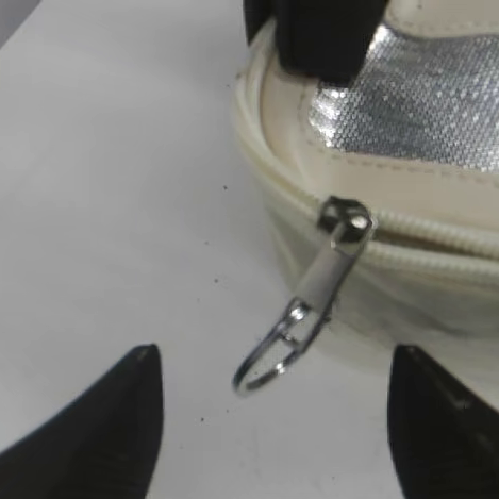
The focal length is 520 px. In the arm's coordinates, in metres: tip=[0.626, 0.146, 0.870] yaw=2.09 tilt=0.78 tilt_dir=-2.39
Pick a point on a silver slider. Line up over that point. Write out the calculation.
Silver slider: at (346, 223)
Going straight down, the gripper lands at: (327, 420)
Error right in the picture ≈ 0.021 m
Error up in the picture ≈ 0.028 m
Picture right, in the arm's axes = (cos(yaw), sin(yaw)) = (cos(2.09), sin(2.09)) = (-0.496, 0.868)
Picture up, in the arm's axes = (-sin(yaw), cos(yaw)) = (-0.868, -0.496)
Move = error right × picture right + error up × picture up = 0.021 × (-0.496, 0.868) + 0.028 × (-0.868, -0.496) = (-0.035, 0.004) m
New position = tip + move = (0.626, 0.146) + (-0.035, 0.004) = (0.591, 0.150) m
Distance to move = √((-0.035)² + 0.004²) = 0.035 m
Lined up before moving (within 0.02 m)? 0.035 ≥ 0.02, so no
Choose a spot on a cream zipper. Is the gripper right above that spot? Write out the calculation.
Cream zipper: at (472, 249)
Going straight down, the gripper lands at: (327, 420)
Error right in the picture ≈ 0.044 m
Error up in the picture ≈ 0.022 m
Picture right, in the arm's axes = (cos(yaw), sin(yaw)) = (cos(2.09), sin(2.09)) = (-0.496, 0.868)
Picture up, in the arm's axes = (-sin(yaw), cos(yaw)) = (-0.868, -0.496)
Move = error right × picture right + error up × picture up = 0.044 × (-0.496, 0.868) + 0.022 × (-0.868, -0.496) = (-0.041, 0.027) m
New position = tip + move = (0.626, 0.146) + (-0.041, 0.027) = (0.585, 0.173) m
Distance to move = √((-0.041)² + 0.027²) = 0.049 m
Lined up (within 0.02 m)? 0.049 ≥ 0.02, so no
